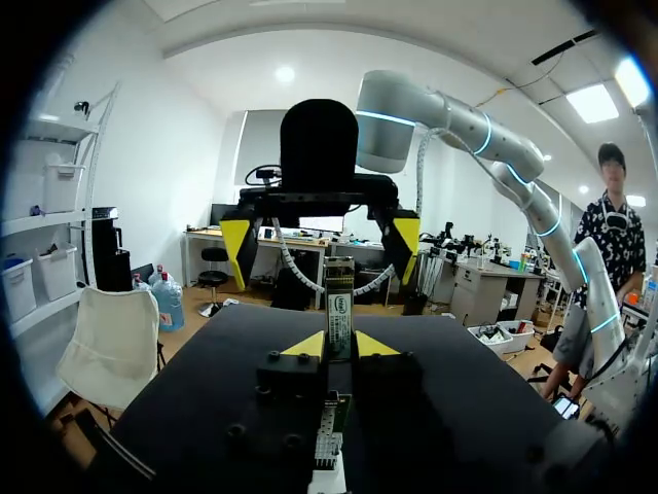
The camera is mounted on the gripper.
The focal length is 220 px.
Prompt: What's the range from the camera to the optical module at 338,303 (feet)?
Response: about 0.4 ft

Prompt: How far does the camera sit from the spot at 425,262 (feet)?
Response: about 8.4 ft

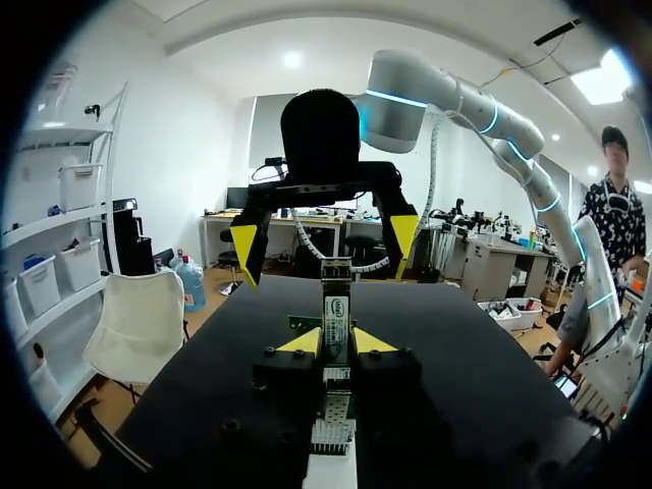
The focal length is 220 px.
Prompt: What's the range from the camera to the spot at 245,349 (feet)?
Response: about 1.1 ft

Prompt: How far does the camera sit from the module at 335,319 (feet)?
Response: about 0.4 ft

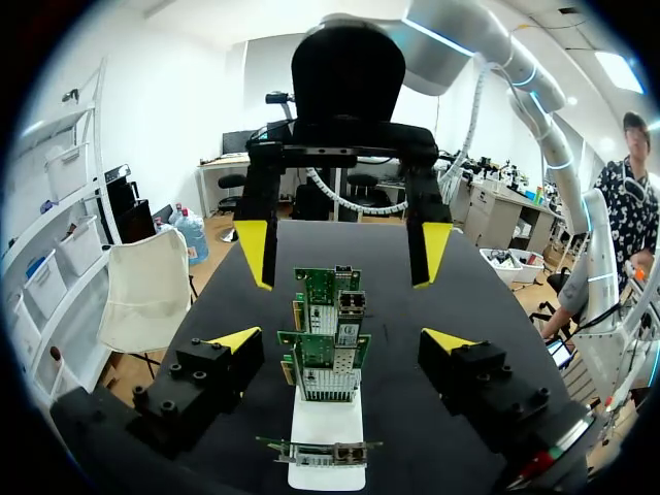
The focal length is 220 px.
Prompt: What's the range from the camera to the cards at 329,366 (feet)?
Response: about 0.5 ft

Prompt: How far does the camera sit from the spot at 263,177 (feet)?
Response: about 0.4 ft

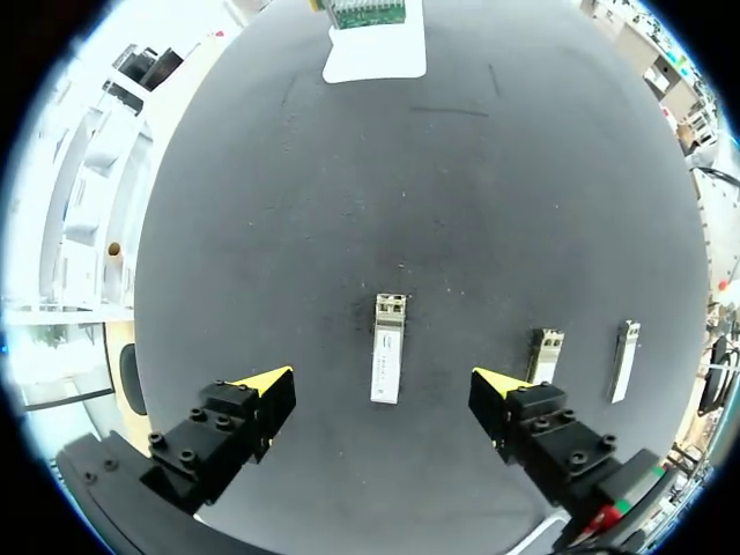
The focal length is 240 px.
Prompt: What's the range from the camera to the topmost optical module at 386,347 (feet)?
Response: about 0.4 ft

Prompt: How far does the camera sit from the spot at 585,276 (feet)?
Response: about 0.4 ft

